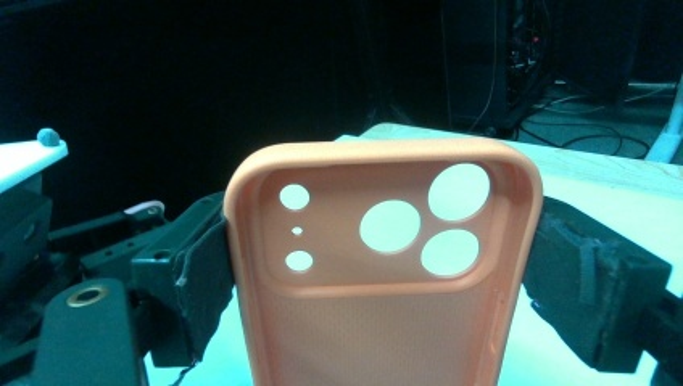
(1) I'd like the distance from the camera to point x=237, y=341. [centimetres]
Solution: 31.7
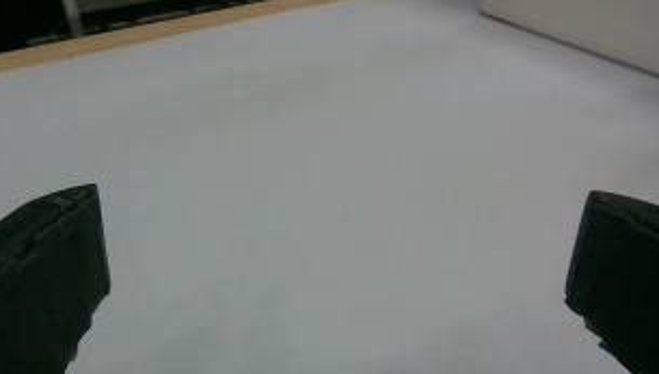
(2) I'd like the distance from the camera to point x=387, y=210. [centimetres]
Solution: 25.0
